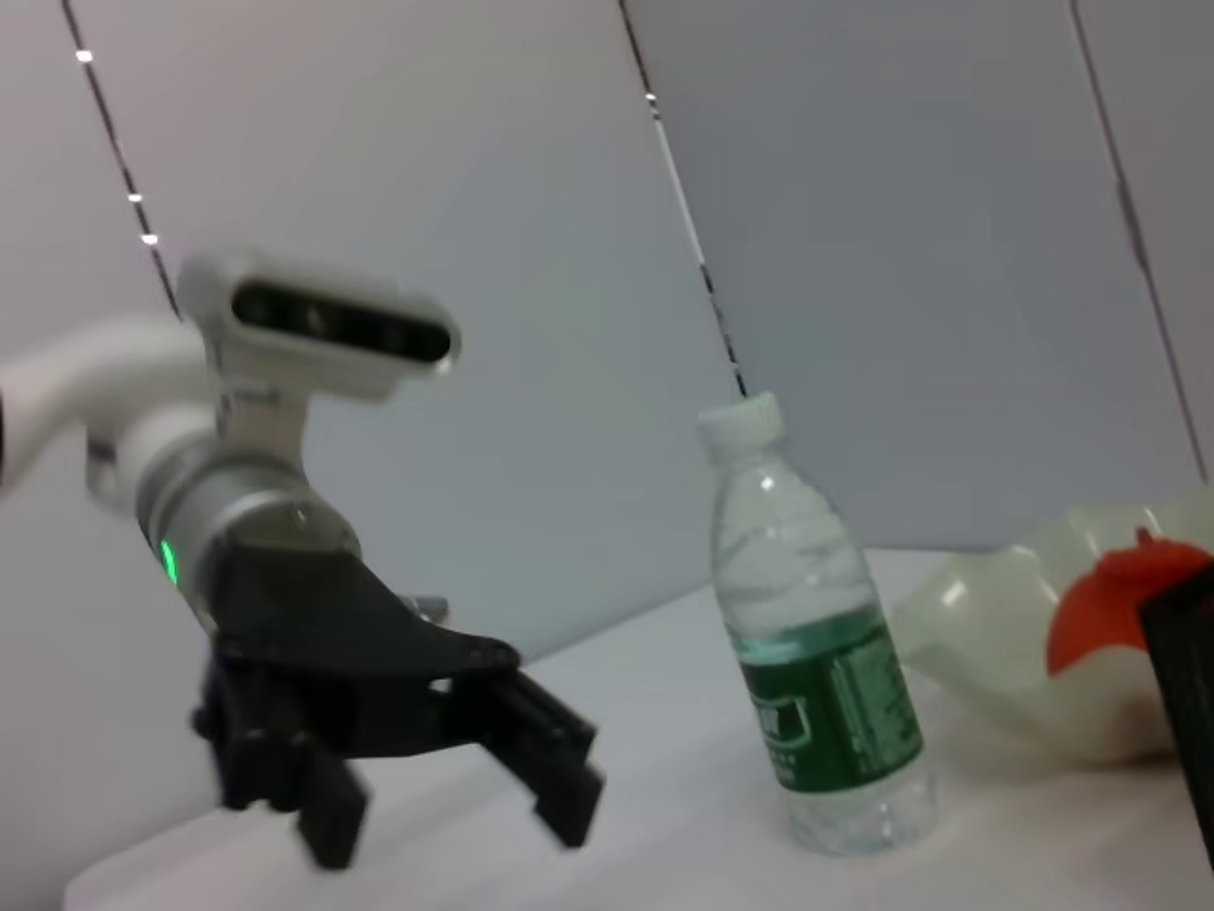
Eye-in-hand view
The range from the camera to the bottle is 43.4 cm.
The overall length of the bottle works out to 18.0 cm.
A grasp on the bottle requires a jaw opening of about 5.9 cm.
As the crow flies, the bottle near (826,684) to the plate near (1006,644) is 16.0 cm.
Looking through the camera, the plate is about 55.3 cm away.
